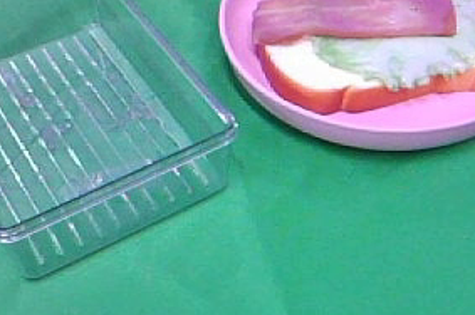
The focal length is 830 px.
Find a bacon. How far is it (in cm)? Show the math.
Pixel: (412, 10)
Endpoints: (253, 20), (454, 9)
Size in the image = sqrt((454 - 253)^2 + (20 - 9)^2) = 201 px
True size: about 12.6 cm
Depth = focal length * true size / size in the image = 830 * 12.6 / 201 = 52.0 cm
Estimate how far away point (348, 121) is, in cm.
49.1
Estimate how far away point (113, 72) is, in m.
0.53
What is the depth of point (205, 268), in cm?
43.2
